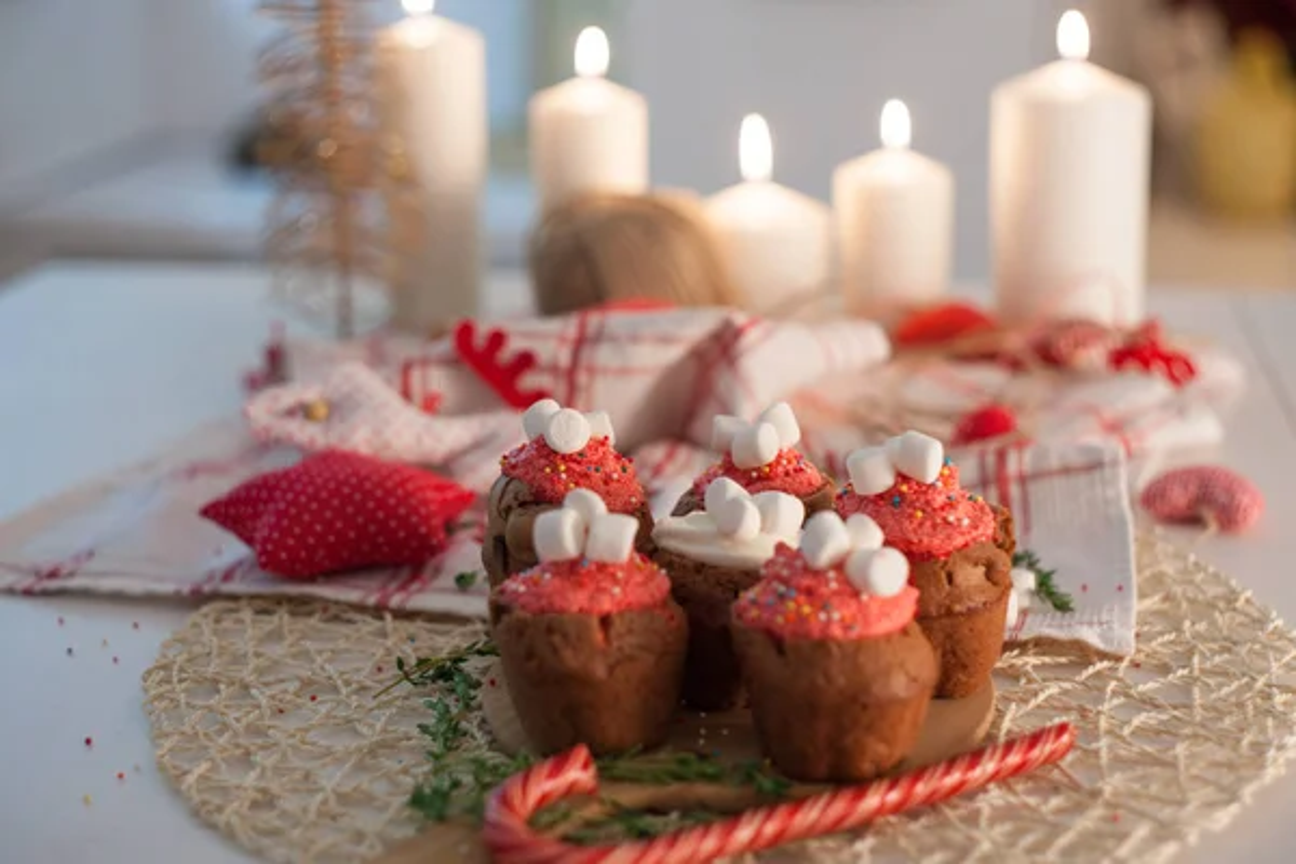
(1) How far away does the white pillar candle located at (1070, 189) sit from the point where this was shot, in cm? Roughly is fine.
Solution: 134 cm
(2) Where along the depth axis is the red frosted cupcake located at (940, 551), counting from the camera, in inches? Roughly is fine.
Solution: 37 in
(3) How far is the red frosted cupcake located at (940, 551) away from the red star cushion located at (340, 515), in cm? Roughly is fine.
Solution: 26 cm
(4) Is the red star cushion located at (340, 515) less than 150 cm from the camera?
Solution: yep
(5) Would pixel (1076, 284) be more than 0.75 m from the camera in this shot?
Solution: yep
